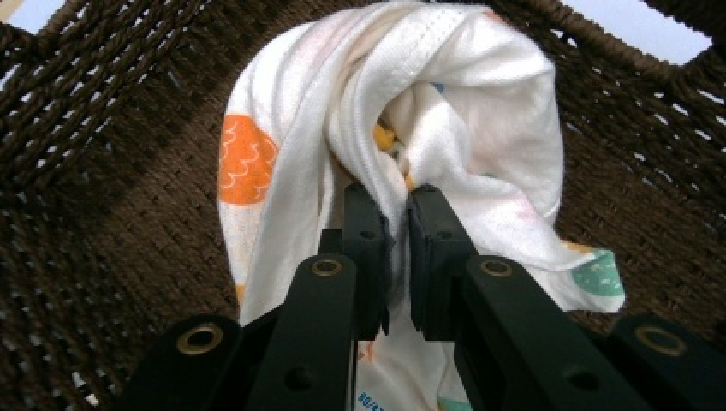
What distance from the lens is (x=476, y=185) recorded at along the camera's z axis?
123mm

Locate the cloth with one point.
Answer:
(454, 103)

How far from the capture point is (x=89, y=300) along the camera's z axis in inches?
7.80

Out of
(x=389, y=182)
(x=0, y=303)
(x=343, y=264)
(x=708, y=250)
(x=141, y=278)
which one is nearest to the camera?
(x=343, y=264)

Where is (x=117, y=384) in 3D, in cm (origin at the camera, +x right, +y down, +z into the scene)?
(-11.6, 8.4, 17.4)

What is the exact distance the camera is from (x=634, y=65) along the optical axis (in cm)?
14.0

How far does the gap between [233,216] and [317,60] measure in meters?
0.060

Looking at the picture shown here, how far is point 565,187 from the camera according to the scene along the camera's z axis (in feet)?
0.653

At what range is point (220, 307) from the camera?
220 mm

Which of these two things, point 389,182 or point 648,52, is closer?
point 389,182

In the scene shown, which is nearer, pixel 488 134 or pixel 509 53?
pixel 509 53

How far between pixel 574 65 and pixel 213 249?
213 millimetres

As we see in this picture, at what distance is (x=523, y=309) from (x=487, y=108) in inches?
3.33

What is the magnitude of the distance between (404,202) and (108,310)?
7.43 inches

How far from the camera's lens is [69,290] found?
192 mm

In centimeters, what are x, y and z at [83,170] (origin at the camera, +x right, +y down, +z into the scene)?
(-18.4, -2.3, 24.1)

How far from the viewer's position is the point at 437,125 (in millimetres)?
113

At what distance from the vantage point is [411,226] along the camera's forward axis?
97mm
